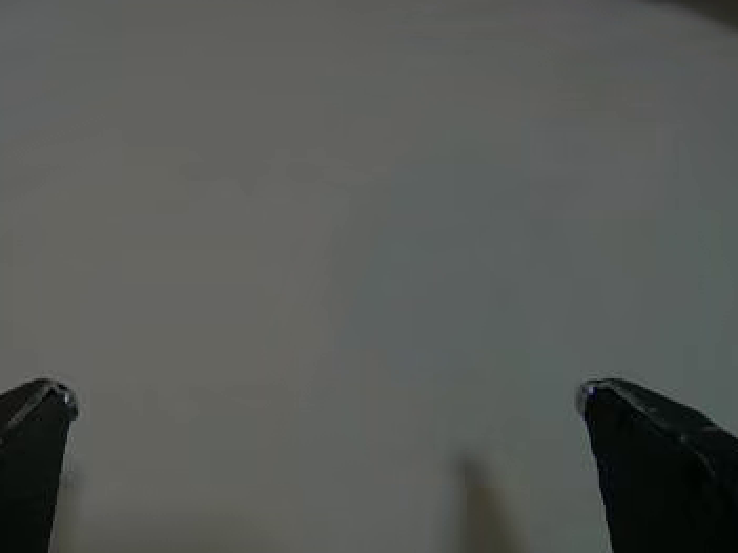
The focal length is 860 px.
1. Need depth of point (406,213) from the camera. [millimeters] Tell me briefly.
Looking through the camera, point (406,213) is about 183 mm away.
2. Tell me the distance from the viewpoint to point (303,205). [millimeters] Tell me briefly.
The camera depth at point (303,205) is 185 mm.
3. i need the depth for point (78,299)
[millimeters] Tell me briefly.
Looking through the camera, point (78,299) is about 174 mm away.
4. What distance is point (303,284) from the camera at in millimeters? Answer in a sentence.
As far as I can tell, point (303,284) is 174 mm from the camera.
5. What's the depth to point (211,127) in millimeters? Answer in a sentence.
Seen from the camera, point (211,127) lies at a depth of 198 mm.
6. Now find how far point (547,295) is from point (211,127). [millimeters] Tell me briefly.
The distance of point (211,127) from point (547,295) is about 84 mm.
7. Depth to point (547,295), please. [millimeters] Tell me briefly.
Looking through the camera, point (547,295) is about 171 mm away.
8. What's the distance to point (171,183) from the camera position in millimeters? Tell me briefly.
Looking through the camera, point (171,183) is about 190 mm away.
